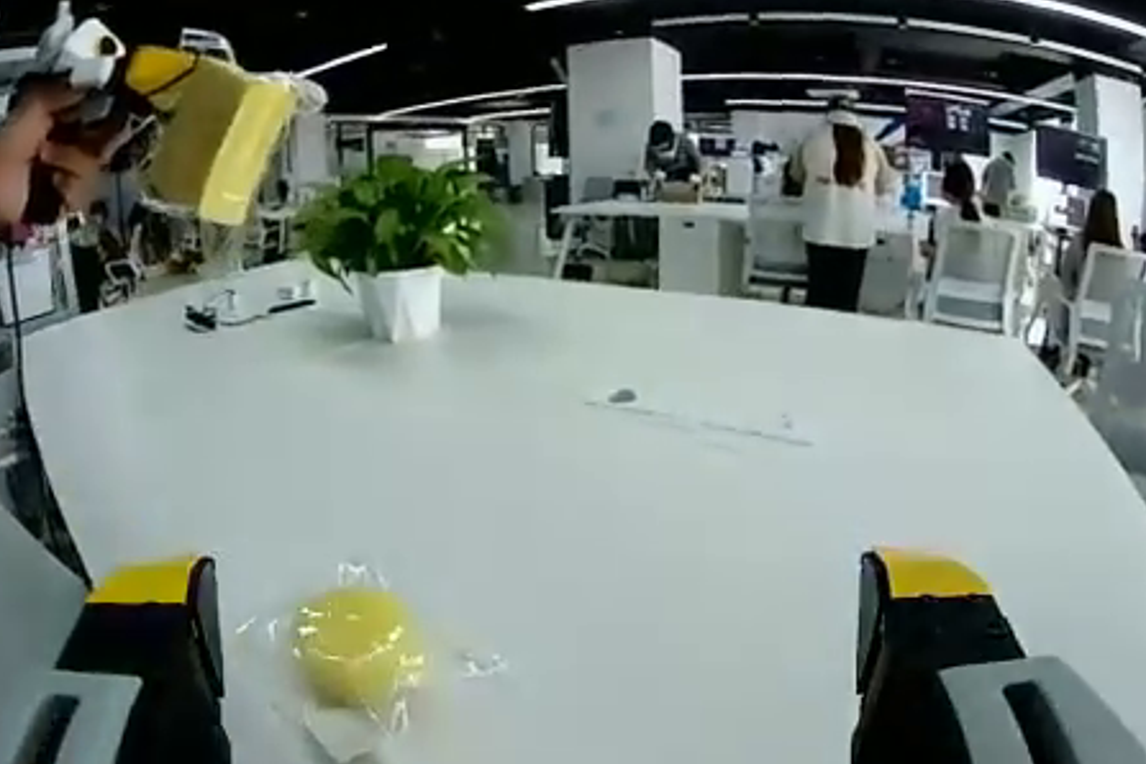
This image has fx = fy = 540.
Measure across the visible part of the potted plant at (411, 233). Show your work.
True span: about 28.2 cm
Edge pixels: (352, 284), (477, 178)
Apparent span = sqrt((477 - 352)^2 + (284 - 178)^2) = 164 px
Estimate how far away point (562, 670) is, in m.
0.285
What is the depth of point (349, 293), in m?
1.302
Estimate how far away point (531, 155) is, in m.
5.938
